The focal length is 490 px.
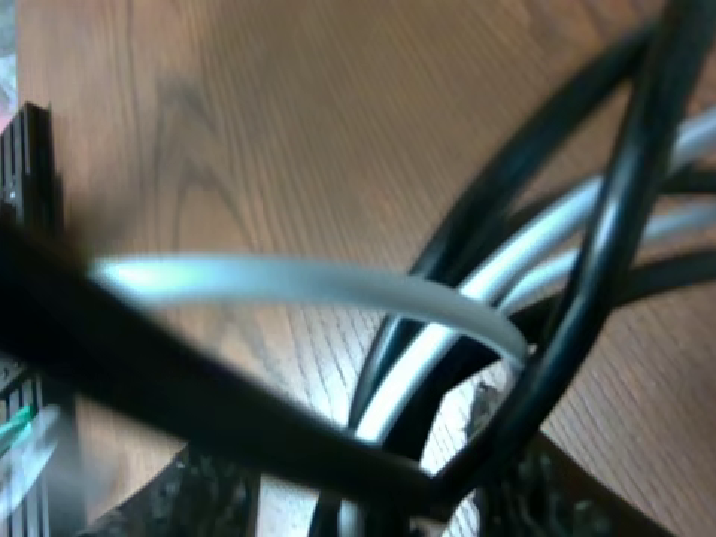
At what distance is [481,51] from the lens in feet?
0.76

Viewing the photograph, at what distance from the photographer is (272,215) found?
28.4cm

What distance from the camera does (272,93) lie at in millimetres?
310

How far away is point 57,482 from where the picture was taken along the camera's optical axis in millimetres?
325

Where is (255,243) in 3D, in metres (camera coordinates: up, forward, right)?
(0.015, 0.287, -0.061)

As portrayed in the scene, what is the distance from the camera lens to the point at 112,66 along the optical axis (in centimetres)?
44.6

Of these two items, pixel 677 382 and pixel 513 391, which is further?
pixel 677 382

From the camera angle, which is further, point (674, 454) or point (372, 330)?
point (372, 330)

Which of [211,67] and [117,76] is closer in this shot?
[211,67]

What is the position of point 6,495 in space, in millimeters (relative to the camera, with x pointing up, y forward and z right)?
(-157, 330, -243)

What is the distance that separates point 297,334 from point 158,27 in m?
0.32

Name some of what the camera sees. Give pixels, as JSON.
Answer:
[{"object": "white cable", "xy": [300, 281]}, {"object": "black cable", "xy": [597, 269]}]

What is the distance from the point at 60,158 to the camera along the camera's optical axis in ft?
1.52

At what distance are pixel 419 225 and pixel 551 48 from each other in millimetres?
96

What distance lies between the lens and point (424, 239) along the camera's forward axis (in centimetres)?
22.6

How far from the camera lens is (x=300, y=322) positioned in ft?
0.84
